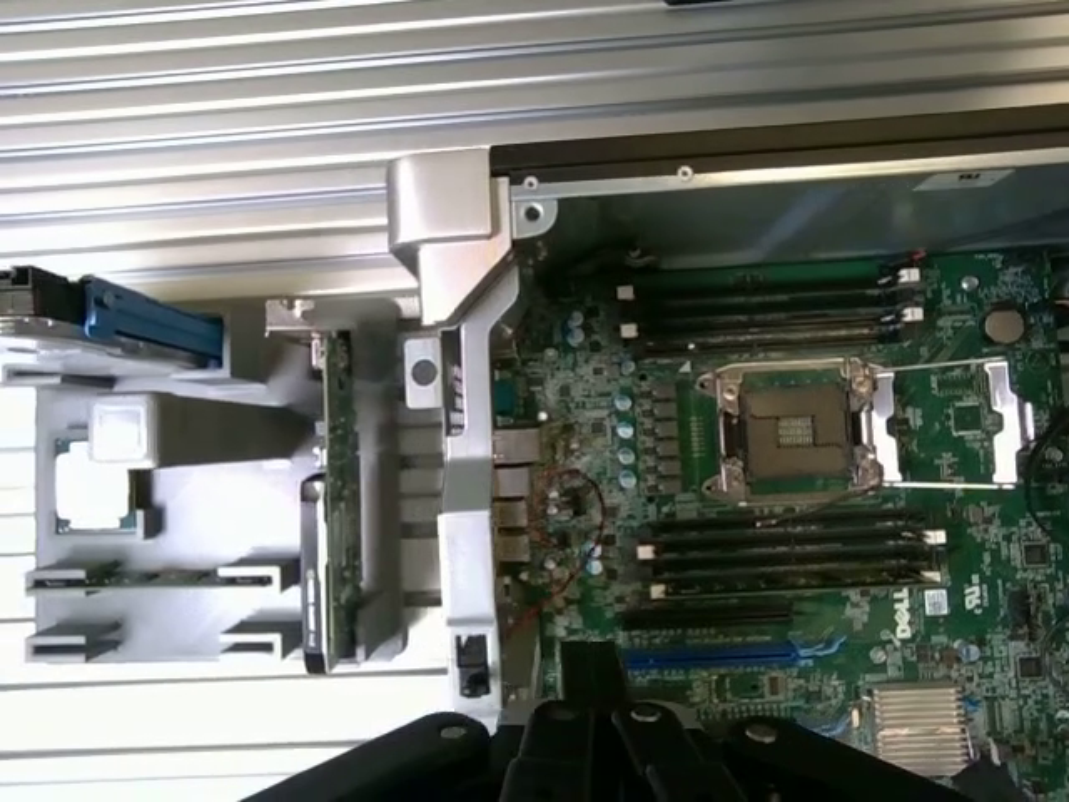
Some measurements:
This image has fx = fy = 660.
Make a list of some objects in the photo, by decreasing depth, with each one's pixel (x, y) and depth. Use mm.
- metal CPU socket: [790, 431]; 352 mm
- green computer motherboard: [810, 495]; 349 mm
- silver heatsink: [921, 729]; 339 mm
- blue plastic connector: [112, 311]; 266 mm

